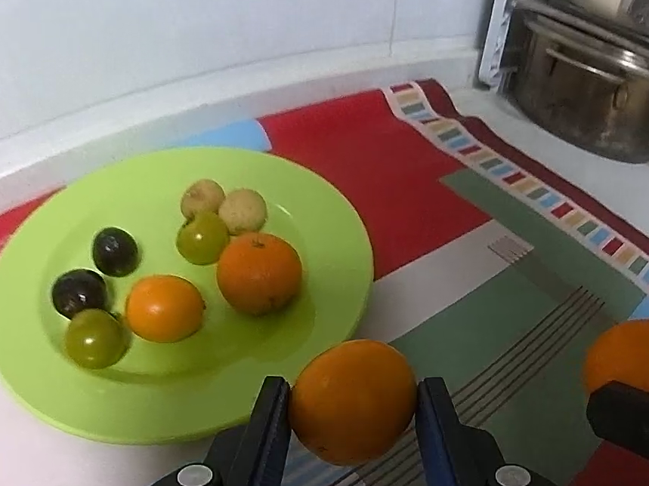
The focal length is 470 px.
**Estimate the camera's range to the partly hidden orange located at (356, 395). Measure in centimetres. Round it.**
11 cm or so.

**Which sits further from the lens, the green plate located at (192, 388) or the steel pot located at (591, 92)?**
The steel pot lies farther out.

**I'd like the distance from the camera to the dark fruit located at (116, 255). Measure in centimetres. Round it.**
Approximately 23 cm.

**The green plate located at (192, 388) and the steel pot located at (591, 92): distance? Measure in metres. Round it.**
My estimate is 0.41 m.

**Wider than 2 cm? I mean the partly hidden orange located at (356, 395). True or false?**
True

